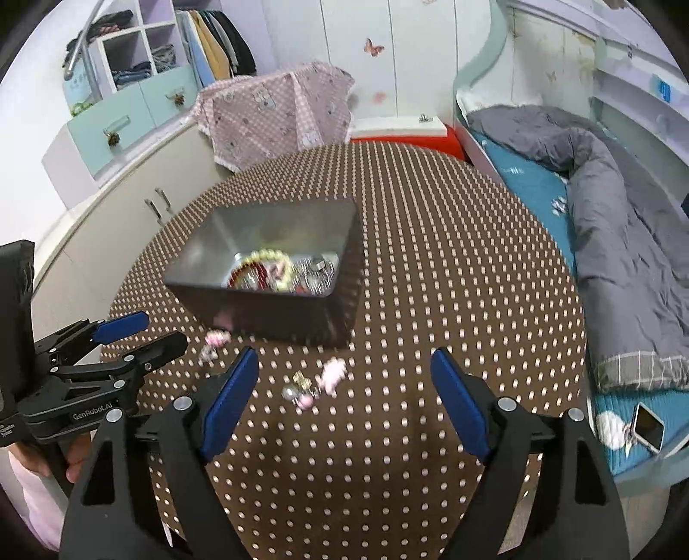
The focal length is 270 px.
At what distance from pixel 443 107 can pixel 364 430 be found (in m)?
1.826

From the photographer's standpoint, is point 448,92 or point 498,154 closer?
point 498,154

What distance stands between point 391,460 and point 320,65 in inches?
59.84

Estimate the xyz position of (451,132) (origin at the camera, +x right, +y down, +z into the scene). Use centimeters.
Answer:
(63.1, -86.4, 129.0)

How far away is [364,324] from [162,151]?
1002mm

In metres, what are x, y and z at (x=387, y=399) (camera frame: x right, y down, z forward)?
(0.029, 0.078, 0.162)

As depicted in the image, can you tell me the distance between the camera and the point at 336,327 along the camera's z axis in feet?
0.554

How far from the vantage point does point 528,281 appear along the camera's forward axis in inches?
7.91

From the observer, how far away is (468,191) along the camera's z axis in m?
0.296

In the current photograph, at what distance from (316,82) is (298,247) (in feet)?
3.730

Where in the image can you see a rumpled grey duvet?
(620, 241)

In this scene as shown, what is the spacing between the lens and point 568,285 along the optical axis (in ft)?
0.616

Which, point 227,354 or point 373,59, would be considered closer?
point 227,354

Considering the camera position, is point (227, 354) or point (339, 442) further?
point (227, 354)

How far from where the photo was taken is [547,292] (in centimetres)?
19.0

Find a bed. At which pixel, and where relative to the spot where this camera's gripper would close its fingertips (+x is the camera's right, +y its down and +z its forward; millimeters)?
[538,181], offset (741, -416, 635)

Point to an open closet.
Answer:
(215, 38)

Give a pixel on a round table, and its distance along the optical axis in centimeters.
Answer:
[430,241], 24.9 centimeters

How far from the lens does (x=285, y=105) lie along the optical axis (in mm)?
870

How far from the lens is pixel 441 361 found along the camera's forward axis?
10.0 cm

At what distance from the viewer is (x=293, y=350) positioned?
0.199 meters
